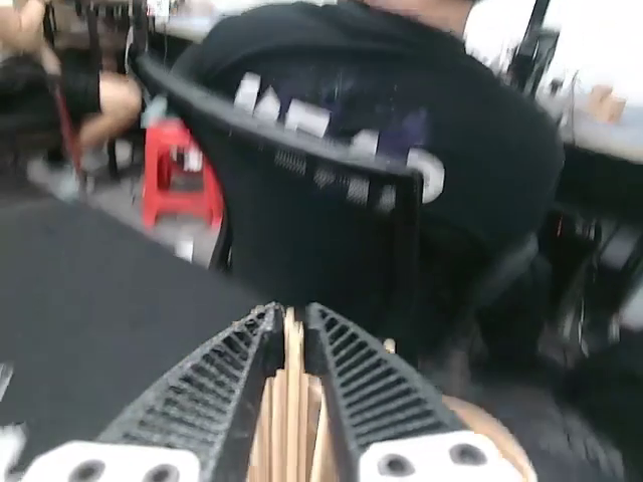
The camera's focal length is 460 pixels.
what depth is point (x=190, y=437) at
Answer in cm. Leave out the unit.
8.0
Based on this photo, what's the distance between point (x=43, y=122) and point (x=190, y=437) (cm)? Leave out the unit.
172.4
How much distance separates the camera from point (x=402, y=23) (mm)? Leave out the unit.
465
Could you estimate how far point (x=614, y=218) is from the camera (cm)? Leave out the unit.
126.0
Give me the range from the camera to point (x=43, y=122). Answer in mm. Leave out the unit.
1509
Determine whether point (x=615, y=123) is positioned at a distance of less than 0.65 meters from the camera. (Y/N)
N
